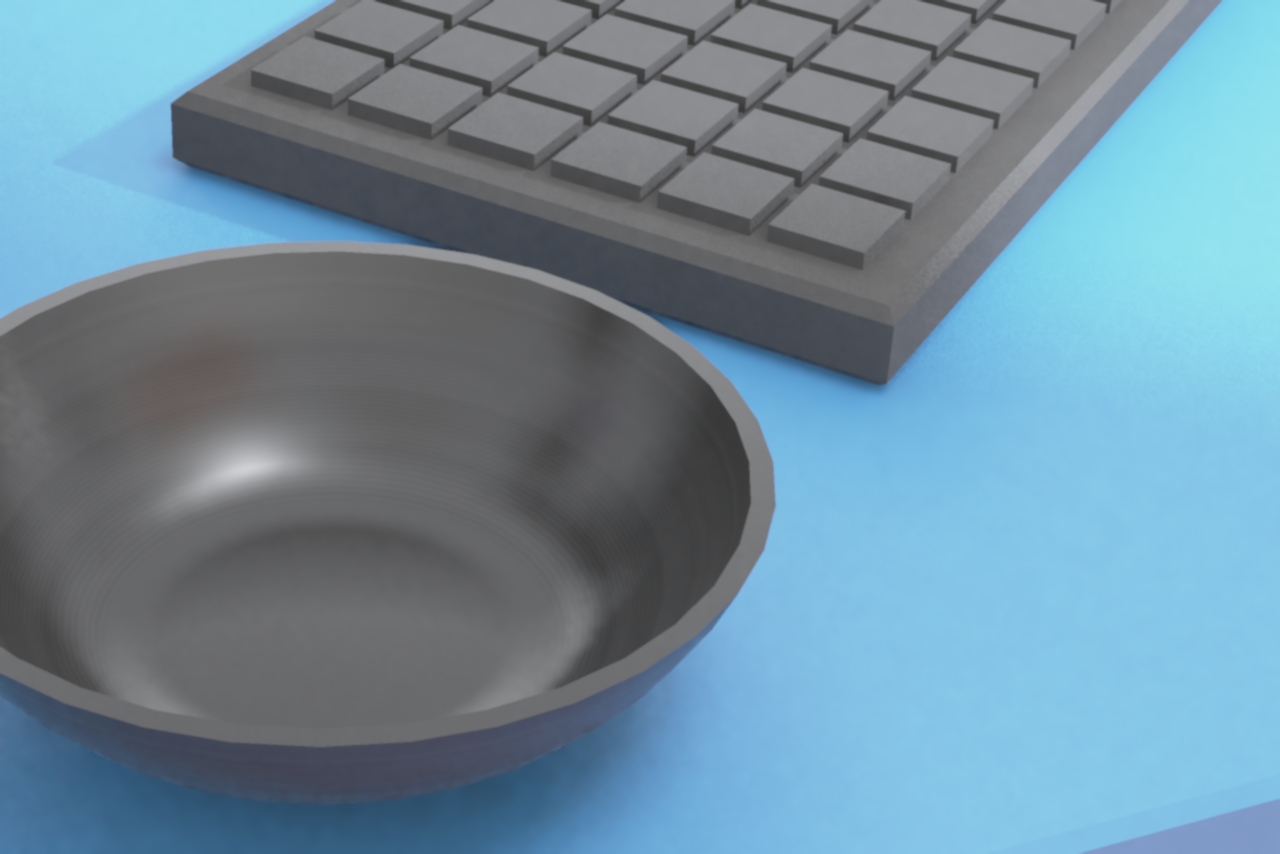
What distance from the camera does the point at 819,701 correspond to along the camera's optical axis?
334mm

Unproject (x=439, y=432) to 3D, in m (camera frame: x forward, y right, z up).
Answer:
(0.361, -0.027, -0.001)

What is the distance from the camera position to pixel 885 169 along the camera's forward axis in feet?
1.382

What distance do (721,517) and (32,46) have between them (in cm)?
21.0

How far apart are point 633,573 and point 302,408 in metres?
0.056

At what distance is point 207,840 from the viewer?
0.306 m

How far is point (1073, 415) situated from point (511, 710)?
0.464 feet

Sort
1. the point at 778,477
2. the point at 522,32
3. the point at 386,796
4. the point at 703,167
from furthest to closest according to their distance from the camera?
1. the point at 522,32
2. the point at 703,167
3. the point at 778,477
4. the point at 386,796

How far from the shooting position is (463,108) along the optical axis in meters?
0.433

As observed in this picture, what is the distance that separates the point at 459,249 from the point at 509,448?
0.239ft

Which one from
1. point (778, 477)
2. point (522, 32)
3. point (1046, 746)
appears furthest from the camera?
point (522, 32)

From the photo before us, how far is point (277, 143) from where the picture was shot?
430 mm

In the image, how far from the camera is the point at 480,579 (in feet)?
1.130

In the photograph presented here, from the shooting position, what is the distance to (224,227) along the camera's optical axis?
427 millimetres

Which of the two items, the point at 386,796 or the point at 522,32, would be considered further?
the point at 522,32

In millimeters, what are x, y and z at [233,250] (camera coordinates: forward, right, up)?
(361, -55, 24)

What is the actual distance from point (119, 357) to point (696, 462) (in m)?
0.079

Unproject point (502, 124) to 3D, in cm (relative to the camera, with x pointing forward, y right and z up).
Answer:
(42.6, -2.2, 4.9)

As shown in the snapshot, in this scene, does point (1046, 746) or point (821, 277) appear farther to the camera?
point (821, 277)

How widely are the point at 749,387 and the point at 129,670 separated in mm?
112

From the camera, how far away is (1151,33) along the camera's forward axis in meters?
0.483

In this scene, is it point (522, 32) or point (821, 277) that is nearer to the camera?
point (821, 277)

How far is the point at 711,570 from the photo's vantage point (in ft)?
1.042
